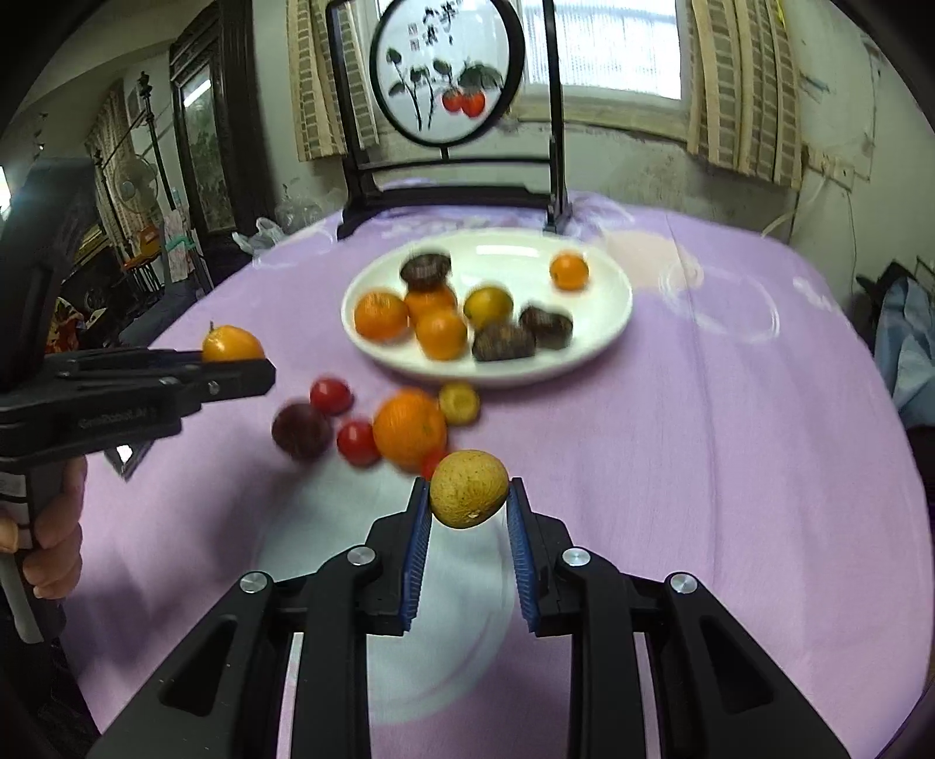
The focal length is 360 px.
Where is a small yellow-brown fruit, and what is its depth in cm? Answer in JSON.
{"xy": [469, 489], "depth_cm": 11.0}
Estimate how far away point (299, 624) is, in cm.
6.2
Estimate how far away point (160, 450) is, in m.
0.241
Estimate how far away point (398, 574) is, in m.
0.073
